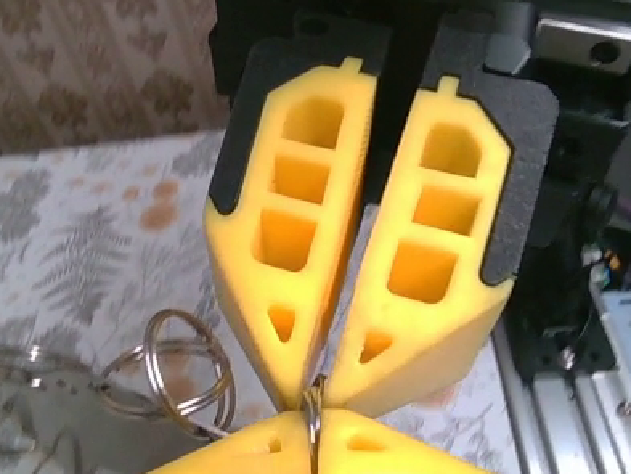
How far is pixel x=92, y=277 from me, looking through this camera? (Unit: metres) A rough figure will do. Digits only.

0.61

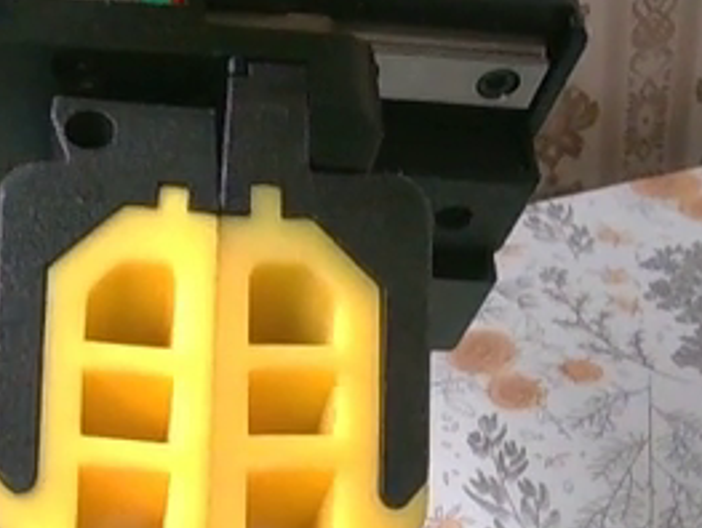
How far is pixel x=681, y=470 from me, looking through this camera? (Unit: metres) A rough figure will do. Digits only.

0.51

